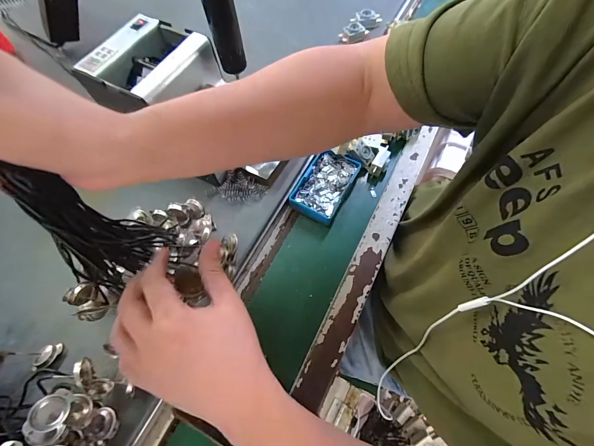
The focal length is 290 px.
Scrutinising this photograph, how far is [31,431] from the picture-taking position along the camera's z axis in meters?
0.244

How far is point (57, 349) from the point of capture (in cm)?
35.4

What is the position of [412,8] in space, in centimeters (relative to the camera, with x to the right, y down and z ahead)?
(26.1, -48.3, 66.5)

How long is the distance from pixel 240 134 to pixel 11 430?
0.381m

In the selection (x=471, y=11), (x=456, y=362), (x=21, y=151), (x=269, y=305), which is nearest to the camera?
(x=21, y=151)

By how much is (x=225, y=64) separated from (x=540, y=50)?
0.327m

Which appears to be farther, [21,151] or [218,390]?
[218,390]

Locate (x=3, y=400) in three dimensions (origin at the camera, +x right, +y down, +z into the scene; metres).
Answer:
(-0.324, 0.195, 0.324)

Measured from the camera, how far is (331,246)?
435 millimetres

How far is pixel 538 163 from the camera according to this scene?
201 millimetres

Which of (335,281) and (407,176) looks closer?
(335,281)

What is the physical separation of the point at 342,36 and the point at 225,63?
29.0 centimetres

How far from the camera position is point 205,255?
0.249m

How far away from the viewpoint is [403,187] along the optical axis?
469 millimetres

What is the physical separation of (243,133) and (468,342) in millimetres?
259

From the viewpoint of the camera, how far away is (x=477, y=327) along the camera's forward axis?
0.247 m

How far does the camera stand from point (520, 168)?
0.689 ft

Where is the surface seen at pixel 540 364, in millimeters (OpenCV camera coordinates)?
(152, 89, 185)

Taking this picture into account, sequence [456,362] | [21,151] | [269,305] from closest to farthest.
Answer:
[21,151] → [456,362] → [269,305]

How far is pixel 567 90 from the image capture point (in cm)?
18.3

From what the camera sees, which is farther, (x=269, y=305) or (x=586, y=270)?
(x=269, y=305)

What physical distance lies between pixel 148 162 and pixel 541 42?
0.843ft

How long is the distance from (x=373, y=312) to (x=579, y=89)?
1.177 feet
